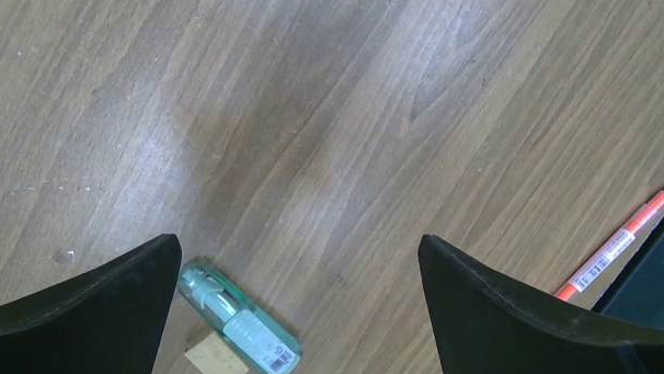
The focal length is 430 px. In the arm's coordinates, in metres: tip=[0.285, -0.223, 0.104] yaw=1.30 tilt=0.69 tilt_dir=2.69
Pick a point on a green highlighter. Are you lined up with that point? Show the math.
Green highlighter: at (253, 333)
Spot straight below the gripper: (281, 193)
Error right in the image ≈ -0.018 m
Error up in the image ≈ -0.078 m
Image right, in the arm's axes = (cos(yaw), sin(yaw)) = (cos(1.30), sin(1.30)) = (0.267, 0.964)
Image up, in the arm's axes = (-sin(yaw), cos(yaw)) = (-0.964, 0.267)
Move = error right * image right + error up * image up = -0.018 * (0.267, 0.964) + (-0.078) * (-0.964, 0.267) = (0.070, -0.038) m
Target = tip + move = (0.285, -0.223) + (0.070, -0.038) = (0.355, -0.261) m
Distance to move = sqrt(0.070^2 + (-0.038)^2) = 0.080 m
Lined up (within 0.02 m)? 0.080 >= 0.02, so no
